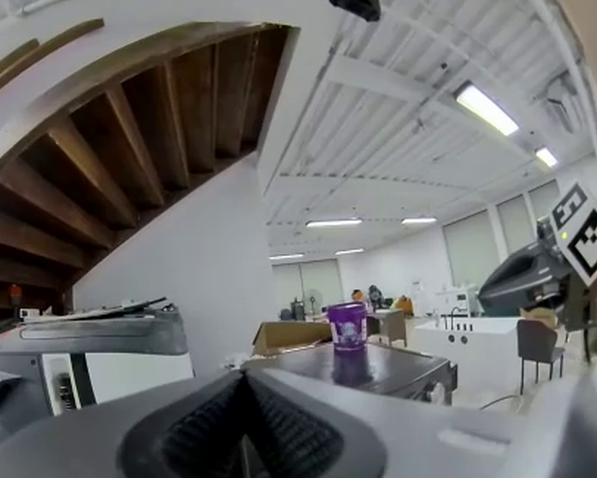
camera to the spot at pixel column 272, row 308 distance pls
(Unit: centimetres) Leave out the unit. 182.1
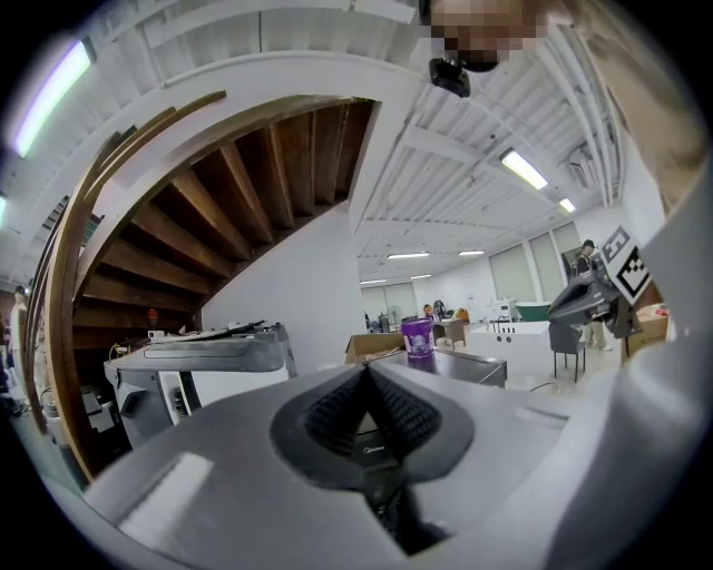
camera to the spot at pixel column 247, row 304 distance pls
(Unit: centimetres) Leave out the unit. 146.4
